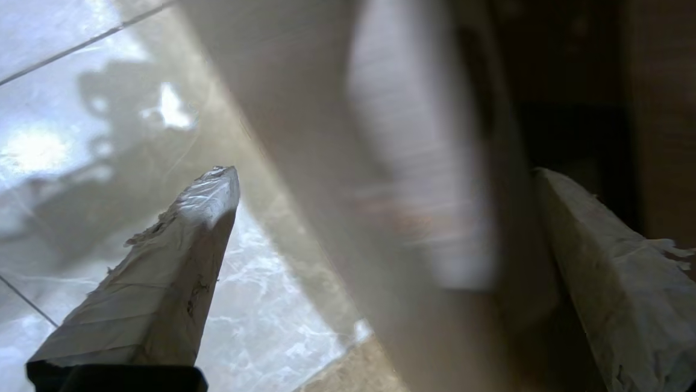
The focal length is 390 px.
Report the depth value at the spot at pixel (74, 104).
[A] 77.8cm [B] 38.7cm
B
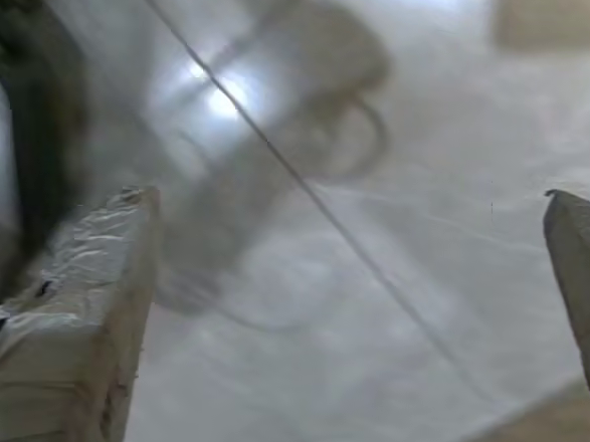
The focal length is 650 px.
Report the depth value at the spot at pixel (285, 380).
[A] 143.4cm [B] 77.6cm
B
